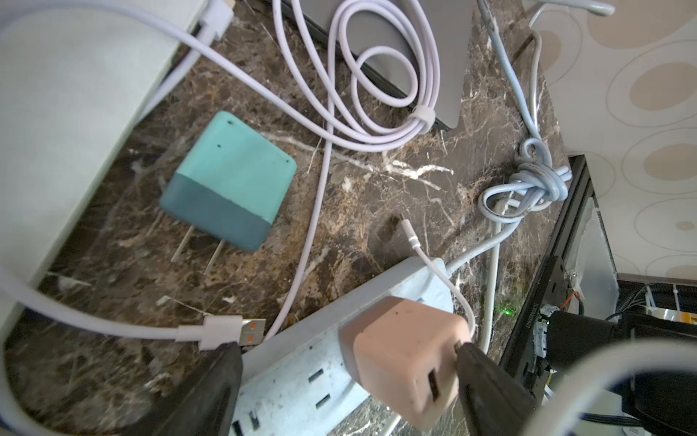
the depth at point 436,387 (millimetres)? 95mm
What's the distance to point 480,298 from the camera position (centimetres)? 24cm
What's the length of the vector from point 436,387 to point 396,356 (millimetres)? 19mm
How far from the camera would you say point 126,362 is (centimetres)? 10cm
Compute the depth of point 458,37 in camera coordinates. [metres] 0.21m
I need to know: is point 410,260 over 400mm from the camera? no
